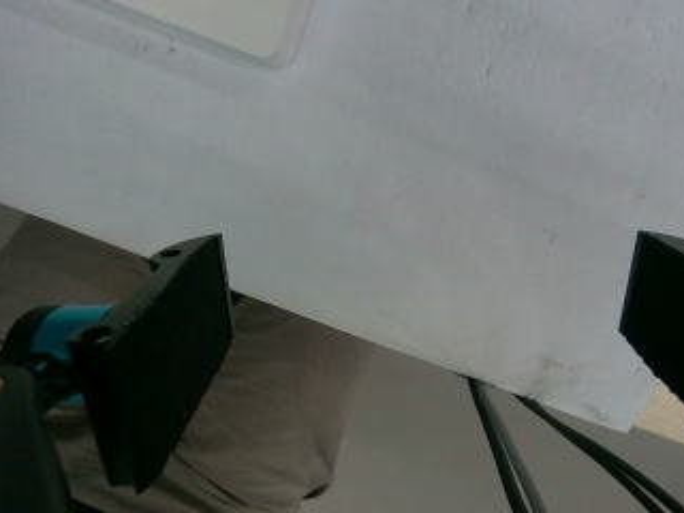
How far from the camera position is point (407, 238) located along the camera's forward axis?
265 millimetres

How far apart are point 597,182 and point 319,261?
0.162 m

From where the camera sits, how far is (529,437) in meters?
1.030

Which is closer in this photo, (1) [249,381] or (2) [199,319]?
(2) [199,319]

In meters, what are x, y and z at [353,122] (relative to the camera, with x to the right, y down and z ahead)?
(0.007, -0.073, 0.255)

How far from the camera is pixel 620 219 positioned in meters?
0.245

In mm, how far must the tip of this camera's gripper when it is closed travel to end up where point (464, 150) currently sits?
161

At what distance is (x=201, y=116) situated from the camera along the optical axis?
0.266 meters

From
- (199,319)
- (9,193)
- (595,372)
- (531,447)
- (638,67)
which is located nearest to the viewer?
(199,319)

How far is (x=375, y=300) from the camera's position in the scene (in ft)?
0.907

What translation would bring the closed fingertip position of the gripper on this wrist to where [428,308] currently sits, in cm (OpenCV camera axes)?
(3.4, 2.3, 16.1)

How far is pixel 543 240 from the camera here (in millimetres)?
254

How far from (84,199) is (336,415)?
11.88 inches

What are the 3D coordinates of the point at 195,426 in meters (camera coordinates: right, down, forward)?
(-0.137, 0.160, 0.448)

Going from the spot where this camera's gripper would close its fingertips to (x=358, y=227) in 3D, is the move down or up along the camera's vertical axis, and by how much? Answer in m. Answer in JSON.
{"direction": "up", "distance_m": 0.025}

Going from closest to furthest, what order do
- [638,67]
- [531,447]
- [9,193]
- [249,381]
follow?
[638,67]
[9,193]
[249,381]
[531,447]

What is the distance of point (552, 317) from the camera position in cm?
26.3

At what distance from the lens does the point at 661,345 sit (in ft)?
0.299

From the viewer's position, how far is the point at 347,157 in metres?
0.259

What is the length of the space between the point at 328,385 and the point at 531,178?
281 mm

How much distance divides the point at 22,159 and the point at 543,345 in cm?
32.7

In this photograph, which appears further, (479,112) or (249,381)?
(249,381)

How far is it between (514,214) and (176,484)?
1.264 ft

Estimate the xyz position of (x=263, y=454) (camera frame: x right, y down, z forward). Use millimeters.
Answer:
(-71, 183, 435)

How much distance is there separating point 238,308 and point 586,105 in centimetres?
35.8

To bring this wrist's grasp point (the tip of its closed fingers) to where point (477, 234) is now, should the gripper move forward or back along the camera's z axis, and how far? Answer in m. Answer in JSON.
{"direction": "forward", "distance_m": 0.147}
